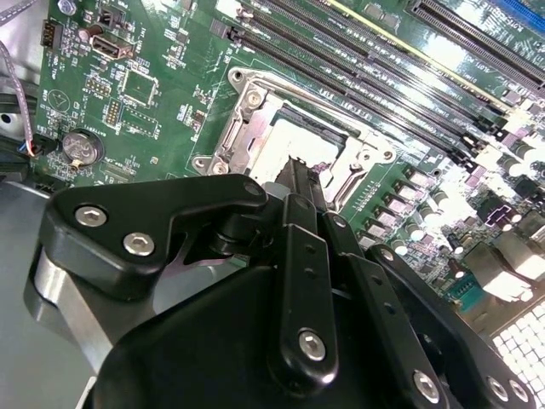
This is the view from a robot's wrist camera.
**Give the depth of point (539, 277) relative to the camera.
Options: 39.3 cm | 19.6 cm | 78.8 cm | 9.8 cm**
19.6 cm

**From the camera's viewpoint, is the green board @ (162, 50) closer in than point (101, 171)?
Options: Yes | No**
Yes

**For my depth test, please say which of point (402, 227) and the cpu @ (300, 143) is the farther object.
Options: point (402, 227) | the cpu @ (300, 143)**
point (402, 227)

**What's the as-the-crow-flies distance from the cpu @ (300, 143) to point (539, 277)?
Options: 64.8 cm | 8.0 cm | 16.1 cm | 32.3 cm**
16.1 cm

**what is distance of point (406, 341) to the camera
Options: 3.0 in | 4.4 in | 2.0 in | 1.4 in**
3.0 in

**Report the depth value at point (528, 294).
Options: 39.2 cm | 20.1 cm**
20.1 cm

